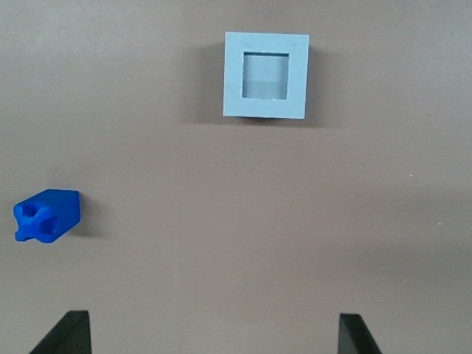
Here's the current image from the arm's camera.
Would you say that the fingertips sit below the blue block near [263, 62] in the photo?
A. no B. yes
B
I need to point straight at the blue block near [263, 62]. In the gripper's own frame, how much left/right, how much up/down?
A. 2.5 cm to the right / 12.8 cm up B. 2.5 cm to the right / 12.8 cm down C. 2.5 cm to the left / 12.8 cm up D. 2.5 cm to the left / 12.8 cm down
A
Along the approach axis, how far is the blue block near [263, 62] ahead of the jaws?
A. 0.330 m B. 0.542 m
A
